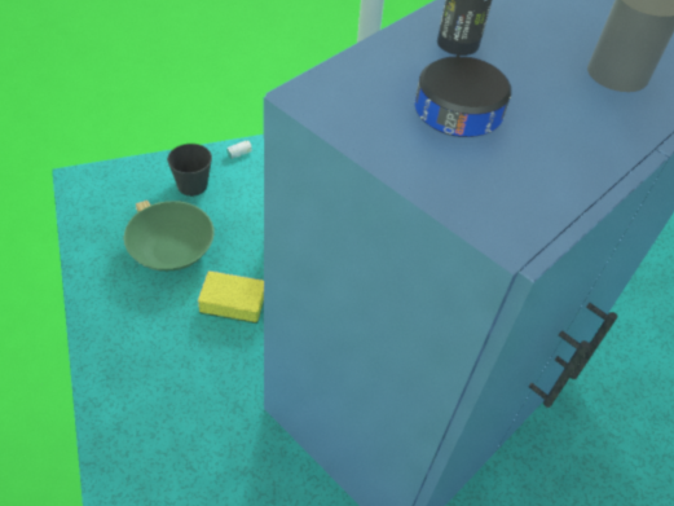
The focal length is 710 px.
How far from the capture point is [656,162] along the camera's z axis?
0.659 metres

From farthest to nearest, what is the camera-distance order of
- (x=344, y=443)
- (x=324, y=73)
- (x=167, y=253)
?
(x=167, y=253) > (x=344, y=443) > (x=324, y=73)

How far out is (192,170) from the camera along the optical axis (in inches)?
58.75

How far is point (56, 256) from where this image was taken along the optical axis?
2498 millimetres

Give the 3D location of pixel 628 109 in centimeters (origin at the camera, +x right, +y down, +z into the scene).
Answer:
(28.0, -13.9, 70.6)

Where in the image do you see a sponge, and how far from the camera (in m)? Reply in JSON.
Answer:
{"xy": [232, 298], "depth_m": 1.258}

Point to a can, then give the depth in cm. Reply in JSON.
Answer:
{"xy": [462, 96], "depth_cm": 64.5}

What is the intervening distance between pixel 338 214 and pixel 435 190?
0.380 feet

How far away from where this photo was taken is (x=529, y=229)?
0.594 metres

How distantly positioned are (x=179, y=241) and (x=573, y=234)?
3.061 ft

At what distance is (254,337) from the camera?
4.126 feet

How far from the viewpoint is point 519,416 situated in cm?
108.6

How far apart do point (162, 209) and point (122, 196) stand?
4.99 inches

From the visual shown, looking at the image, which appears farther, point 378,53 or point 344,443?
point 344,443

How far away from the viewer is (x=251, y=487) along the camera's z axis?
1085 mm

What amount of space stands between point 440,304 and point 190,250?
81.0cm

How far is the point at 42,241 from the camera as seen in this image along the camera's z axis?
2538 millimetres

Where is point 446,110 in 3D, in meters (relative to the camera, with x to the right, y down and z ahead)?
(0.097, -0.127, 0.640)

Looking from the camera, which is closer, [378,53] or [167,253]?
[378,53]

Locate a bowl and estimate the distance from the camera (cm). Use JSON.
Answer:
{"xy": [168, 236], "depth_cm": 138.5}
